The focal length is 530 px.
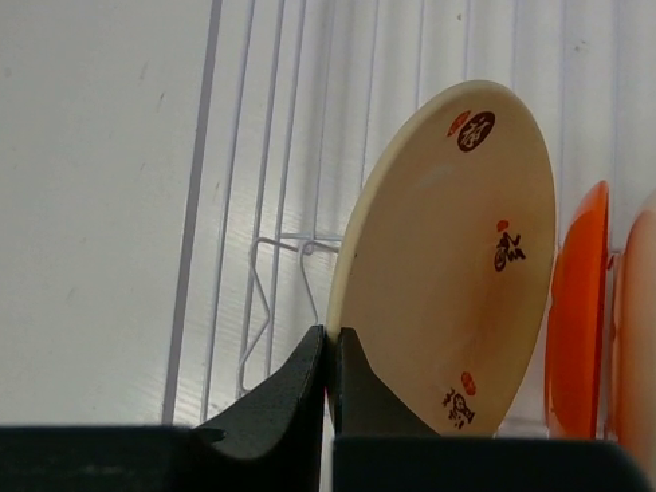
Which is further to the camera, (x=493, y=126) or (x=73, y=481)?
(x=493, y=126)

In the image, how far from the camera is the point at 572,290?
0.185 metres

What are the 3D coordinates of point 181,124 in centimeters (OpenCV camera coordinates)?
(-10.9, -9.1, 40.2)

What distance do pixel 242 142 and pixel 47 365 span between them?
0.219 m

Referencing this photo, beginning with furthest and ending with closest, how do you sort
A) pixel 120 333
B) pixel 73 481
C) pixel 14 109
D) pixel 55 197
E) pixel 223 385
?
pixel 14 109
pixel 55 197
pixel 120 333
pixel 223 385
pixel 73 481

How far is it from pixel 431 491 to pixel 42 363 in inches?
16.99

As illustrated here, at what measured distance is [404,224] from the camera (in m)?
0.169

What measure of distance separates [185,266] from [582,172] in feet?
0.895

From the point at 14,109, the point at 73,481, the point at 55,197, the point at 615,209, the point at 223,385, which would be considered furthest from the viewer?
the point at 14,109

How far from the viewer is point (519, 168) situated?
20.5 cm

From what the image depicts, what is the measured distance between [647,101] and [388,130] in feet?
0.535

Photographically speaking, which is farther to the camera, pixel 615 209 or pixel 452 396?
pixel 615 209

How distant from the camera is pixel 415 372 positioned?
188 millimetres

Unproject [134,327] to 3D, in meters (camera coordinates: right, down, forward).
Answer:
(-0.138, 0.059, 0.380)

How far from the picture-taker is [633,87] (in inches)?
12.78

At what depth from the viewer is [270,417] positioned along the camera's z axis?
0.273ft

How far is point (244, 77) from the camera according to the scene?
395 millimetres

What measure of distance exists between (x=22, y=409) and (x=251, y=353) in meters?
0.186

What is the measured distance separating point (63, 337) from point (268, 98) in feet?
0.763

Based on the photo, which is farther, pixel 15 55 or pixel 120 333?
pixel 15 55

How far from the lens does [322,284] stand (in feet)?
1.148

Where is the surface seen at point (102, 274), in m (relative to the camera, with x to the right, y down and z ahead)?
(-0.167, 0.021, 0.396)

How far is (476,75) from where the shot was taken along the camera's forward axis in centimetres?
35.2
